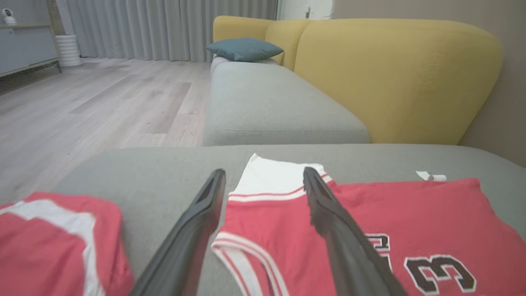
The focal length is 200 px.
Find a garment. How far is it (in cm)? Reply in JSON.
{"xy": [452, 251], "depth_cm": 24.0}
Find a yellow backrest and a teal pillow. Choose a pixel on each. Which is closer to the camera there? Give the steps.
Yellow backrest: at (408, 70), depth ≈ 59.1 cm
Teal pillow: at (241, 49), depth ≈ 151.4 cm
Compare the depths: 59.1 < 151.4
Answer: yellow backrest
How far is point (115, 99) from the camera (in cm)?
161.9
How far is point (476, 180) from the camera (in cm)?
32.8
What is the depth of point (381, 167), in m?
0.392
